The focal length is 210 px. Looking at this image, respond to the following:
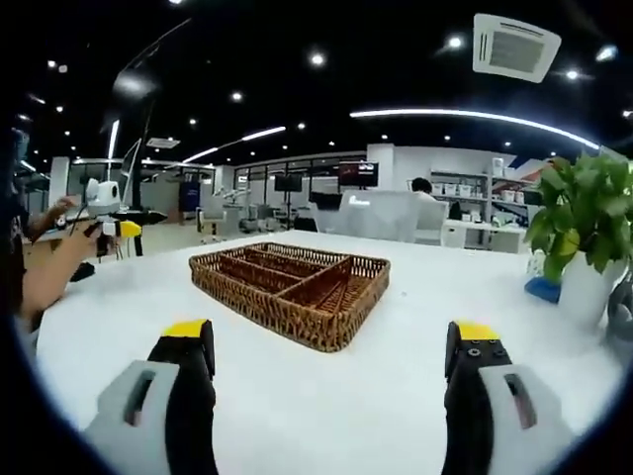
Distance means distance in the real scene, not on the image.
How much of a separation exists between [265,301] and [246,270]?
0.526 feet

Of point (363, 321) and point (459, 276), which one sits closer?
point (363, 321)

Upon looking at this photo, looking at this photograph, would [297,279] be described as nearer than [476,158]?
Yes

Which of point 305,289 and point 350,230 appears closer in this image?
point 305,289

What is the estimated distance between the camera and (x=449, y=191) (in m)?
4.079

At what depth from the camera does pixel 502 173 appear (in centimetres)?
322.5

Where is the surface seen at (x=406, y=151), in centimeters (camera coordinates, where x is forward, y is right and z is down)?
(445.0, 186.9, -184.0)

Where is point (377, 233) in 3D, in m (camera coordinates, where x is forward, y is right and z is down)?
(1.084, 0.261, 0.017)

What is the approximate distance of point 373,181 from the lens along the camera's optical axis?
2.853 meters

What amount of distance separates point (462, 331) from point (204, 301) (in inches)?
15.05

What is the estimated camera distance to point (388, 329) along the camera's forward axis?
0.888ft

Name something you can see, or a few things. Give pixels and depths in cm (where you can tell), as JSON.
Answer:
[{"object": "white pot", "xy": [586, 292]}, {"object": "white table", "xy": [396, 396], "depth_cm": 14.6}, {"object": "brown wicker tray", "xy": [297, 287], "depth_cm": 28.7}]

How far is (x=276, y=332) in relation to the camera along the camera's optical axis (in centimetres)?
24.2

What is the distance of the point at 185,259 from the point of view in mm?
542

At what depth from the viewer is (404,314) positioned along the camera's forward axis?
0.314 meters

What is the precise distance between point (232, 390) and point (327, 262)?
14.29 inches

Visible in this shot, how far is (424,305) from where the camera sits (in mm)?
342

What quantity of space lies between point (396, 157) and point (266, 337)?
4.996m
